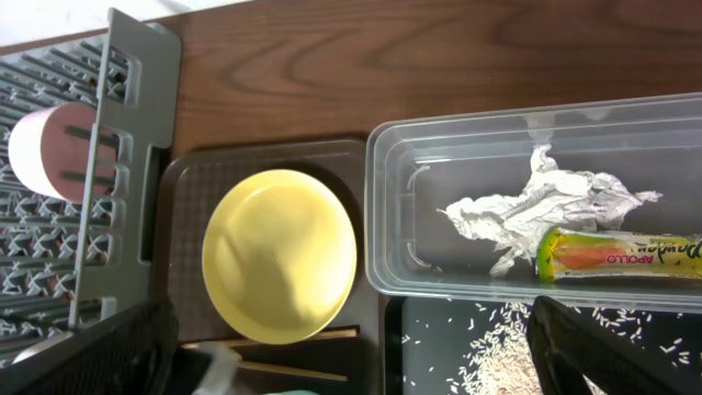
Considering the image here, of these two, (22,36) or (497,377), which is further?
(22,36)

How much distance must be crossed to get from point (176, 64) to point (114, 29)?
0.090 m

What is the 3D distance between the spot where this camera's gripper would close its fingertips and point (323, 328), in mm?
300

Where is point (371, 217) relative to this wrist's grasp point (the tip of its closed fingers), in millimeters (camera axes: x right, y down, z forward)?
(18, -18, 176)

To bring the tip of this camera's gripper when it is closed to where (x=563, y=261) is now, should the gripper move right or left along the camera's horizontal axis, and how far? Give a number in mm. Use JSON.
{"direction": "right", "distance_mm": 176}

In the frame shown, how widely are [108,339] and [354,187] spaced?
1.062 ft

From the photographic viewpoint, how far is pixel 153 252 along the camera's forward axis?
44.6 cm

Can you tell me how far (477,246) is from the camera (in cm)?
33.8

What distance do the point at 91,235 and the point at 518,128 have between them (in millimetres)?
440

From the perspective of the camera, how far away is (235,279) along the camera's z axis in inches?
16.30

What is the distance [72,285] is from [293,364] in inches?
13.29

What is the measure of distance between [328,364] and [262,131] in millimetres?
277

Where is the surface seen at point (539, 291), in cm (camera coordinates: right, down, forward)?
(14.2, 7.1, 26.3)

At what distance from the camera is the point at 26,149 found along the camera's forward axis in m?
0.370

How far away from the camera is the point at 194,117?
0.474 metres

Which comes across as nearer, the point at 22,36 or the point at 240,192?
the point at 240,192

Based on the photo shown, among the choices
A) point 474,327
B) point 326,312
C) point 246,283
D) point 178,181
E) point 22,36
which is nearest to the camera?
point 474,327

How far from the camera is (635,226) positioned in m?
0.301

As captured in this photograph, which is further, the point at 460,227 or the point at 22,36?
the point at 22,36

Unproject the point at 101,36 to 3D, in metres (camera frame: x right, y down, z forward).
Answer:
(-0.287, -0.185, 0.410)

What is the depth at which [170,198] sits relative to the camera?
459 mm

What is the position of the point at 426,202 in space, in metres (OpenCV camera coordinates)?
(0.079, 0.007, 0.360)

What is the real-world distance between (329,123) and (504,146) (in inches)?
7.40

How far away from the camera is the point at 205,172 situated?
45.0 centimetres

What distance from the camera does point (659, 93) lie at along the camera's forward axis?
0.315 m

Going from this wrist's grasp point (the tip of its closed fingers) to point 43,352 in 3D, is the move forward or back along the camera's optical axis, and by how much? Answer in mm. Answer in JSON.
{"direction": "back", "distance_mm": 31}

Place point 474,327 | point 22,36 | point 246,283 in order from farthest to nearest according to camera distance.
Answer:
point 22,36, point 246,283, point 474,327
